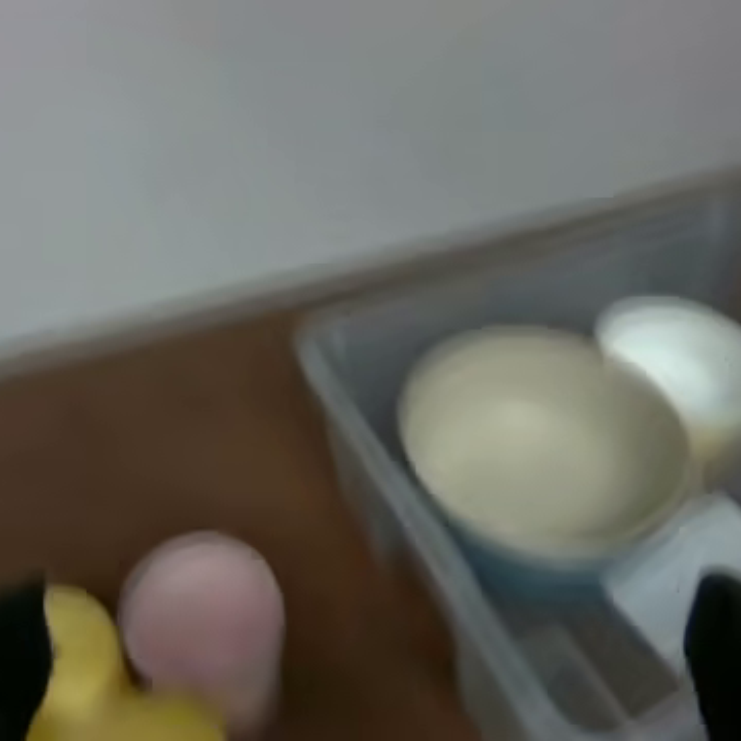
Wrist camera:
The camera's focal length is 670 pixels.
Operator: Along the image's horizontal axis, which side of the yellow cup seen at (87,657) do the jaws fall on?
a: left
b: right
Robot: b: right
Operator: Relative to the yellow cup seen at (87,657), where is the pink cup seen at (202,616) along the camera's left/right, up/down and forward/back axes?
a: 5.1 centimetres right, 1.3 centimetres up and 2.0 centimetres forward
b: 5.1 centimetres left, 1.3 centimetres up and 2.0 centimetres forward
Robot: a: 5.1 centimetres right, 1.3 centimetres up and 2.0 centimetres forward
